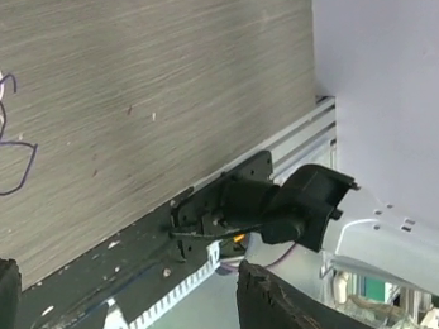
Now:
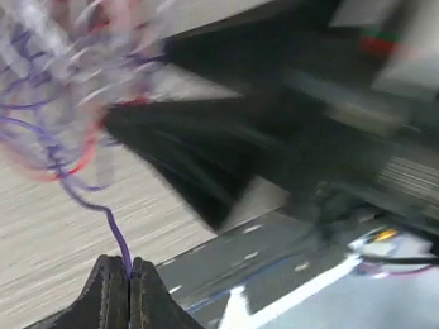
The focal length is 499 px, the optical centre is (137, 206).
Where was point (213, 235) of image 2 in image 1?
[76, 255]
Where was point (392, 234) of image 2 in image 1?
[245, 235]
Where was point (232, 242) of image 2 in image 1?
[98, 258]
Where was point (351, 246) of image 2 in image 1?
[209, 248]
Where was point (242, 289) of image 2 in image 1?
[114, 300]
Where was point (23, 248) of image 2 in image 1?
out of view
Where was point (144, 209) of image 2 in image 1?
[6, 238]
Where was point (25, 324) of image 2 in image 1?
out of view
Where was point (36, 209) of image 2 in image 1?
out of view
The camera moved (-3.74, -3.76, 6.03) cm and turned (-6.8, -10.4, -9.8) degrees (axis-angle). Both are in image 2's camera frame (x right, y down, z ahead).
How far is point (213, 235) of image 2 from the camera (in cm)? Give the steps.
In image 1: (76, 255)
Lens distortion: small
Without the rotation = (76, 255) rotated by (6.8, 10.4, 9.8) degrees = (164, 192)
Disparity in x = 164 − 213 = -49 px
Pixels from centre = 164 − 137 = 27 px
Depth = (focal length × move right − pixels from centre × move ahead) / disparity = (499 × (-3.74) − 27 × 6.03) / (-49) = (-1866.26 − 162.81) / (-49) = -2029.07 / (-49) = 41.4 cm
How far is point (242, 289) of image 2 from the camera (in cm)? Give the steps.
In image 1: (114, 300)
Lens distortion: small
Without the rotation = (114, 300) rotated by (6.8, 10.4, 9.8) degrees = (194, 243)
Disparity in x = 194 − 242 = -48 px
Pixels from centre = 194 − 137 = 57 px
Depth = (focal length × move right − pixels from centre × move ahead) / disparity = (499 × (-3.74) − 57 × 6.03) / (-48) = (-1866.26 − 343.71) / (-48) = -2209.97 / (-48) = 46.0 cm
